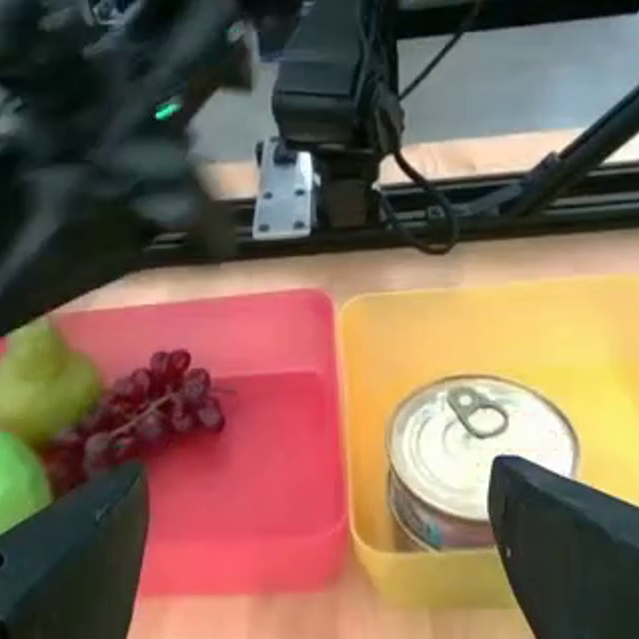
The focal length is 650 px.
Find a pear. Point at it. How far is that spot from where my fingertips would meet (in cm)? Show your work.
Where the fingertips would meet: pixel (318, 481), depth ~ 11.0 cm
Pear: pixel (39, 381), depth ~ 41.0 cm
Forward = object depth - fingertip depth = 41.0 - 11.0 = 30.0 cm
Right of the fingertips ~ -14.8 cm
Down from the fingertips ~ -1.0 cm
Straight-line distance = sqrt(forward**2 + right**2 + down**2) = sqrt(30.0**2 + (-14.8)**2 + (-1.0)**2) = 33.5 cm
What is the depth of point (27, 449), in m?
0.369
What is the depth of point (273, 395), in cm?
45.8
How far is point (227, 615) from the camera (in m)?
0.350
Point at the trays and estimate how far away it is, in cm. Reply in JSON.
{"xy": [317, 499], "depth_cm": 39.2}
